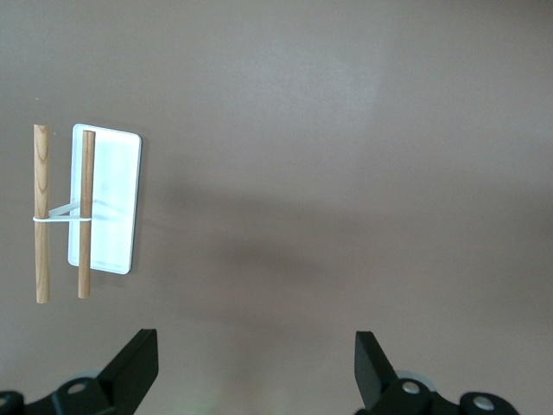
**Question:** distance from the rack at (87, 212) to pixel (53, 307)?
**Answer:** Estimated: 10.6 in.

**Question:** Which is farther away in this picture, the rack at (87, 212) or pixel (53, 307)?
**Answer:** Pixel (53, 307) is the farther one.

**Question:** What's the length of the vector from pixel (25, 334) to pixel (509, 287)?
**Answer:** Roughly 33.9 in.

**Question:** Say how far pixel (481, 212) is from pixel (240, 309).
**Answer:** Best guess: 16.9 in.

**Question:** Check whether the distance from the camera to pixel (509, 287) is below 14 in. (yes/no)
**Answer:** no

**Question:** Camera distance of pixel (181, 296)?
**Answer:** It's 22.9 in away.

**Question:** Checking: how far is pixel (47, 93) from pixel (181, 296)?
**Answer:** Straight line: 15.2 in.

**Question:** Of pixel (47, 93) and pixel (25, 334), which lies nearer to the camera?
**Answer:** Pixel (47, 93) is nearer the lens.

